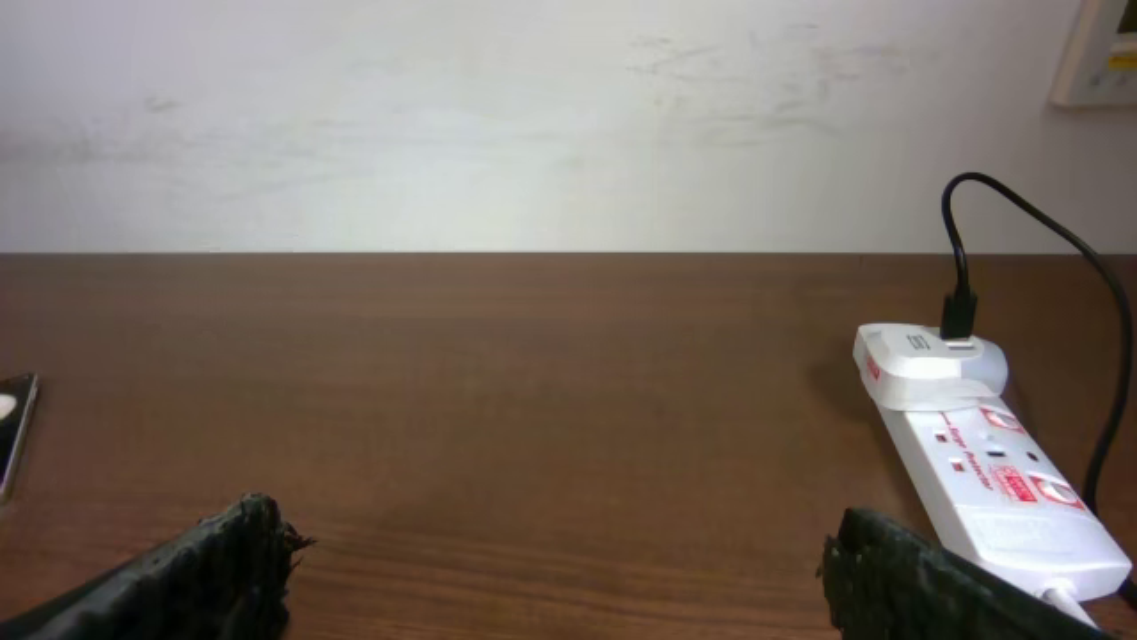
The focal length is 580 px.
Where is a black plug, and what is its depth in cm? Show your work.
Location: (956, 322)
Endpoints: (954, 338), (964, 287)
Span in the image = sqrt((964 - 954)^2 + (338 - 287)^2) = 52 px
Real span ≈ 3.0 cm
Depth = focal length * real span / span in the image = 580 * 3.0 / 52 = 33.5 cm
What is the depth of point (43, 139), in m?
0.664
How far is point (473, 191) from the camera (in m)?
0.619
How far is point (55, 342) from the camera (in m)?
0.537
